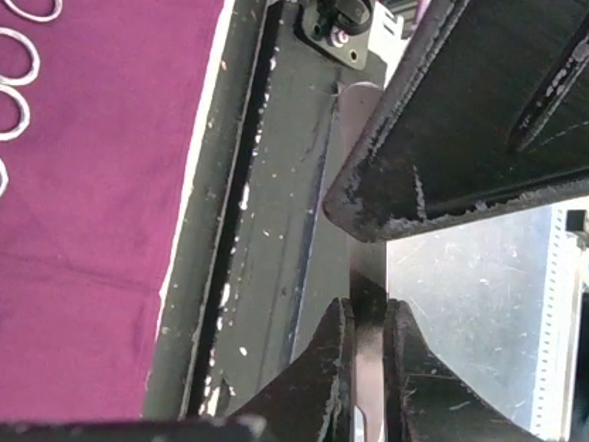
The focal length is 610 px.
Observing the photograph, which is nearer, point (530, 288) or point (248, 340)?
point (248, 340)

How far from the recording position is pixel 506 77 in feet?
0.319

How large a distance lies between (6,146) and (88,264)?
0.068 m

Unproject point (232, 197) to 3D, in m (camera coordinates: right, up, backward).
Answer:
(-0.038, 0.015, -0.401)

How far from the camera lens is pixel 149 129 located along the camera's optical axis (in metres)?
0.355

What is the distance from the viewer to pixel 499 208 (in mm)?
103

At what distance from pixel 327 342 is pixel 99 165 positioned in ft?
0.815

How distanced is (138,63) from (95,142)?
0.172ft

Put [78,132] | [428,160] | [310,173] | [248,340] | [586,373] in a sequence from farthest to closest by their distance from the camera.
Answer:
[586,373] > [310,173] > [248,340] > [78,132] > [428,160]

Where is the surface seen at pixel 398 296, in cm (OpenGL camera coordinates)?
(8.7, -6.3, -50.1)

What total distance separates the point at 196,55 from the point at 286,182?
0.334 feet

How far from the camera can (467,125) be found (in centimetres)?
10.2

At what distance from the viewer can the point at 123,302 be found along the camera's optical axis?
340 millimetres

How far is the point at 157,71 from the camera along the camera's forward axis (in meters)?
0.359

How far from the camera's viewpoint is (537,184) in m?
0.099

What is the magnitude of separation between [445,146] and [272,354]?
12.93 inches

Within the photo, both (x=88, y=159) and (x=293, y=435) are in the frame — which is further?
(x=88, y=159)

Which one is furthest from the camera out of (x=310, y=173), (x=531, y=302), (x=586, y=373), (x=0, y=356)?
(x=586, y=373)

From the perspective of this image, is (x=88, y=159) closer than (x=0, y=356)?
No

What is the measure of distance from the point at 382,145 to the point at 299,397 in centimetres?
4.6

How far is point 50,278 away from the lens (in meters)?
0.314

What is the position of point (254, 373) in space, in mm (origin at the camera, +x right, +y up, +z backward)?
(-25, -99, -401)

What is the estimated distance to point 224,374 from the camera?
386 mm
